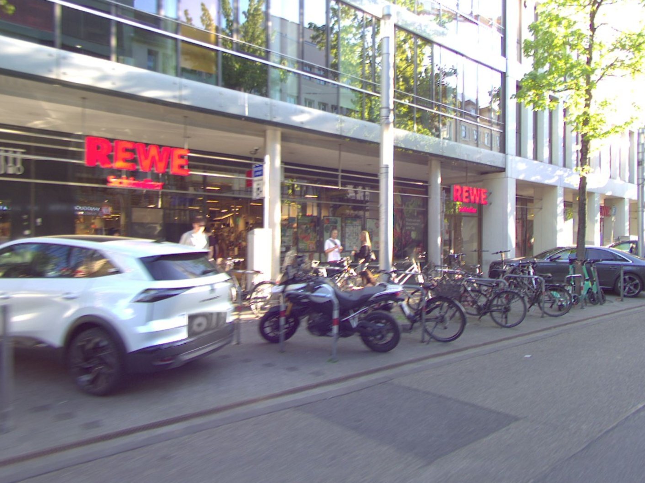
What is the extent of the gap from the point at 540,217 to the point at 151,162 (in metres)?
17.0

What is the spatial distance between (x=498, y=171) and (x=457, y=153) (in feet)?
10.5

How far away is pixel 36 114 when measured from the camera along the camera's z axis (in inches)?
374

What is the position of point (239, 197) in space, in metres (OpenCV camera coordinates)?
(-2.57, -1.32, 14.07)

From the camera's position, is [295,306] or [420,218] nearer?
[295,306]

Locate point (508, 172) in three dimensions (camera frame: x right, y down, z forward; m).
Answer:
(6.93, -2.47, 16.94)

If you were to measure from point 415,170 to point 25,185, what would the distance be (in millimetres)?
12418

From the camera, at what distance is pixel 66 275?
5.04m

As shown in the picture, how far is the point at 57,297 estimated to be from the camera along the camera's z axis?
16.0ft

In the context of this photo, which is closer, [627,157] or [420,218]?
[420,218]

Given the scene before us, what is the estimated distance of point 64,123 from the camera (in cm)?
1031

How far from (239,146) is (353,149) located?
3301 millimetres

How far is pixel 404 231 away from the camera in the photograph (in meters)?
18.7

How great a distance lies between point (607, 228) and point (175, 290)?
87.7 ft

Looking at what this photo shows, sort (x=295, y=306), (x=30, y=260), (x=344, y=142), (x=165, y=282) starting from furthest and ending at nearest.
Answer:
(x=344, y=142), (x=295, y=306), (x=30, y=260), (x=165, y=282)

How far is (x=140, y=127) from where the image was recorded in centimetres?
1072

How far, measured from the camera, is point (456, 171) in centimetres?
1741

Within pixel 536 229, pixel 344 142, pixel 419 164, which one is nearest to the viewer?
pixel 344 142

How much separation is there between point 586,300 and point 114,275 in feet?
35.9

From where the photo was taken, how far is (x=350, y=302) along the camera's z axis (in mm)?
6539

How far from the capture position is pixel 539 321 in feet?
30.3

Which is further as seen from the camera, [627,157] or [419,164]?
[627,157]

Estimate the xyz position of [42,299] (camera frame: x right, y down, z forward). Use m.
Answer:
(-3.04, 0.60, 4.96)
